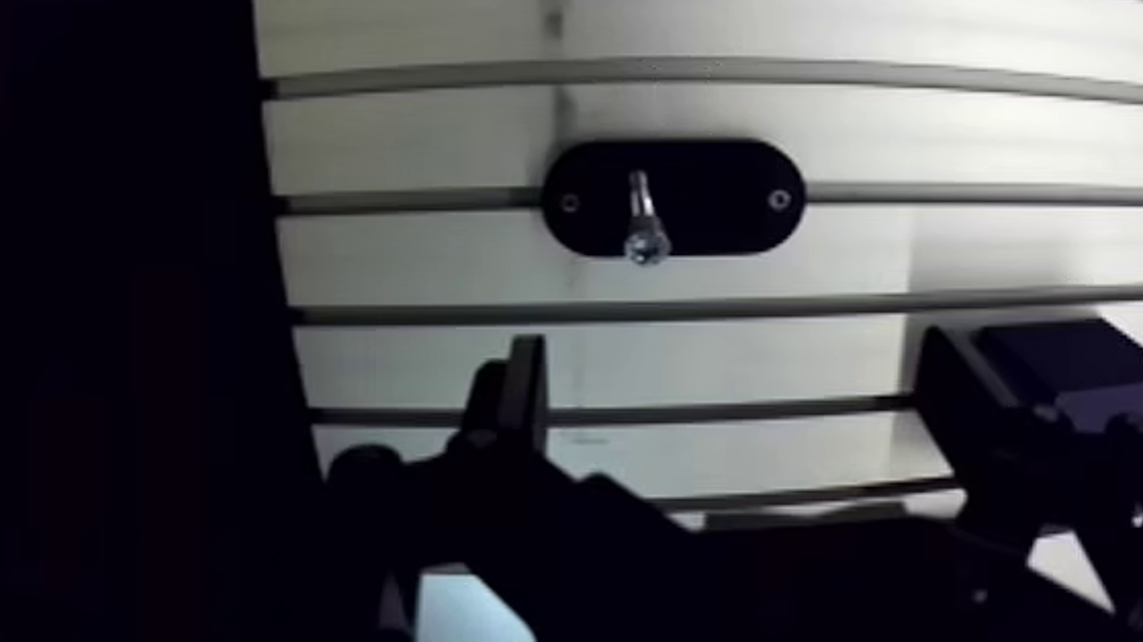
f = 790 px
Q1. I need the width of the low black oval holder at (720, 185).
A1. 4.6 cm

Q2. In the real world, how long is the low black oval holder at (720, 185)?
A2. 10.4 cm

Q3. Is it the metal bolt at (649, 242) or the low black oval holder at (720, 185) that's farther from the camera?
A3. the low black oval holder

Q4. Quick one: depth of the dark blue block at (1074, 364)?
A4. 29.0 cm

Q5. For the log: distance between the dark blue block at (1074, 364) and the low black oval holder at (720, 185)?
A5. 17.3 cm

